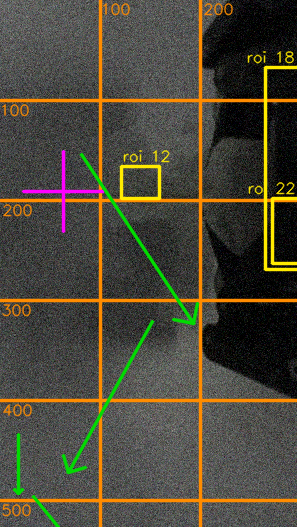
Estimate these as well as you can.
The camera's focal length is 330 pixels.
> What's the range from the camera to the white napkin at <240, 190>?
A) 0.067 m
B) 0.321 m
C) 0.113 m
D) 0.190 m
C) 0.113 m
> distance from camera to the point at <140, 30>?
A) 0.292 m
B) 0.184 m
B) 0.184 m
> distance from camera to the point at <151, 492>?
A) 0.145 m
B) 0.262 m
A) 0.145 m
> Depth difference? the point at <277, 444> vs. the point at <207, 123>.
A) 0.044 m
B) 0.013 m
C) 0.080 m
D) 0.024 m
A) 0.044 m
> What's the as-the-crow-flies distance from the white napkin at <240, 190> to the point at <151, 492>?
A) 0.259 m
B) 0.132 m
B) 0.132 m
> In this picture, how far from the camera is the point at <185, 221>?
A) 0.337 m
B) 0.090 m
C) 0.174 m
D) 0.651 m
C) 0.174 m
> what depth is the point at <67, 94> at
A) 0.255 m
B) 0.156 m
B) 0.156 m
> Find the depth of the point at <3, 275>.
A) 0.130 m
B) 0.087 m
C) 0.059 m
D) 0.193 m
A) 0.130 m
